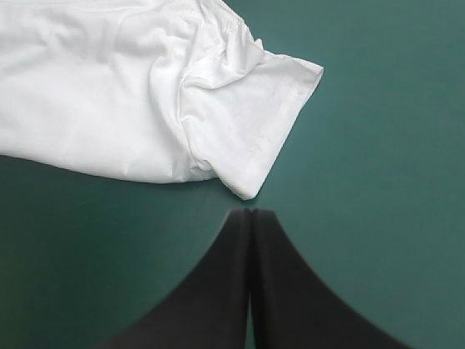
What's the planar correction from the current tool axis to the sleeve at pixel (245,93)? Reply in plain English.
The gripper should go 0.1 inches left and 2.1 inches down.
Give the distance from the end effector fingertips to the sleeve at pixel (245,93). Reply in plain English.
14.1 inches, roughly.
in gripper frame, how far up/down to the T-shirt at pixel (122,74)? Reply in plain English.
It's 1.4 inches down.
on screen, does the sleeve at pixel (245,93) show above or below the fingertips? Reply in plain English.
The sleeve at pixel (245,93) appears above the fingertips in the picture.
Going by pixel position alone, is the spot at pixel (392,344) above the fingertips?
No.
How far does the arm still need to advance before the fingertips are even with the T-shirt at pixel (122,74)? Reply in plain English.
14.4 inches more.
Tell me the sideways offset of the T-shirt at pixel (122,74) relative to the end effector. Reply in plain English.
5.7 inches left.
